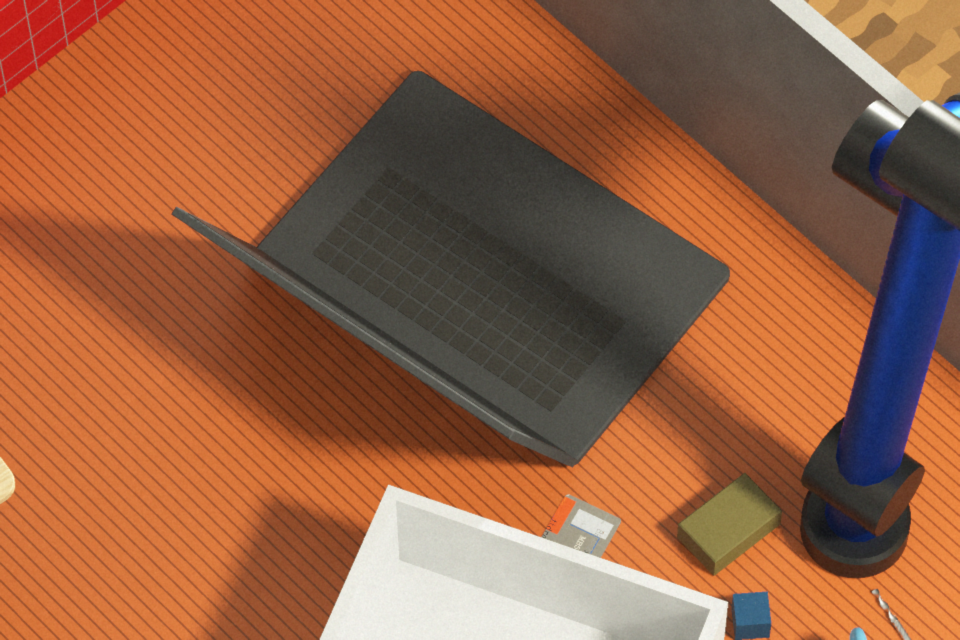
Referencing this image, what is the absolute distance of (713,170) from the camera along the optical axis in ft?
12.494

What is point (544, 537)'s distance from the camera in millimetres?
3635

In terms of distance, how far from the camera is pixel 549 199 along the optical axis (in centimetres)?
378.1

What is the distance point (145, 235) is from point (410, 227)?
0.237m

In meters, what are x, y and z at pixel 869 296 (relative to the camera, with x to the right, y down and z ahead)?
(0.345, -0.021, 3.745)

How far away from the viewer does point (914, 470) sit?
3.510 meters

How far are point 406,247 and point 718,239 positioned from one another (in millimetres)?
278

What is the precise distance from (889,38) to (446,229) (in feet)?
4.184

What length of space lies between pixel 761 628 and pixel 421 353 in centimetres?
39.4

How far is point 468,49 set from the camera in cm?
387.2

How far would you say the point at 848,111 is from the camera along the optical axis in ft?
11.628

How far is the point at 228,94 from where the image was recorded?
3851 millimetres

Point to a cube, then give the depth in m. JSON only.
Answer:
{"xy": [751, 615], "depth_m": 3.567}

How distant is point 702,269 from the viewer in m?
3.746

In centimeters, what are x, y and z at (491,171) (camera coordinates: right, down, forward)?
(1.0, -13.3, 379.6)
